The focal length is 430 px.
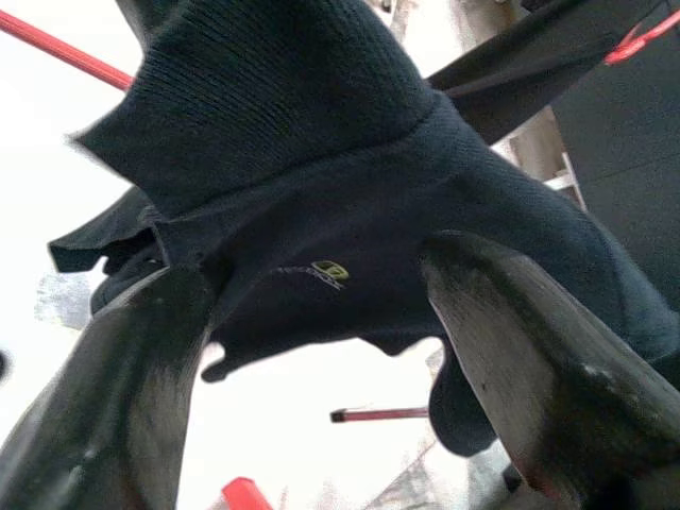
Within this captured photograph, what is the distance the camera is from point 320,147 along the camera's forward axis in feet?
0.267

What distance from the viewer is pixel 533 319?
6.3 centimetres

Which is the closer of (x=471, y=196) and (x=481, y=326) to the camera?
(x=481, y=326)

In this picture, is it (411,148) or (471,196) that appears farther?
(471,196)

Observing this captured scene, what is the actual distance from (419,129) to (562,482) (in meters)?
0.060

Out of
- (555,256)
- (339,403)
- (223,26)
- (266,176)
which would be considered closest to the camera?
(223,26)

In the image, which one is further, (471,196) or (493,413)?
(471,196)

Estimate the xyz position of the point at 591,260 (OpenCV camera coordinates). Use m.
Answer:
(0.075, 0.003, 0.126)

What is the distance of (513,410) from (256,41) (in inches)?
2.83

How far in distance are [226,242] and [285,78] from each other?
5.6cm

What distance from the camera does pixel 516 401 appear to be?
2.63 inches

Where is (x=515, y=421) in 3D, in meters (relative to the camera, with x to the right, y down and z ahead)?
(0.028, 0.027, 0.067)

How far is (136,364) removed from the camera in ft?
0.203

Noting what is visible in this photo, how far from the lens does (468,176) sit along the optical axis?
0.096 metres

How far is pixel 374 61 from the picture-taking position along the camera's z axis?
0.229 feet

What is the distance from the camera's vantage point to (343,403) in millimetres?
885

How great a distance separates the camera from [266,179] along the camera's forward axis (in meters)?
0.087

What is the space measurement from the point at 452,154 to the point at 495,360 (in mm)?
41

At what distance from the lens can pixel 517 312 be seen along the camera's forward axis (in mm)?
66

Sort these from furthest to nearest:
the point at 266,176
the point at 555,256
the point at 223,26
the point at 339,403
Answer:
1. the point at 339,403
2. the point at 555,256
3. the point at 266,176
4. the point at 223,26

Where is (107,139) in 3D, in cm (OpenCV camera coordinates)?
(-4.4, -2.2, 8.2)

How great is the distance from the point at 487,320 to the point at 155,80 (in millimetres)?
70

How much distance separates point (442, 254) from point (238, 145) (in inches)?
1.77
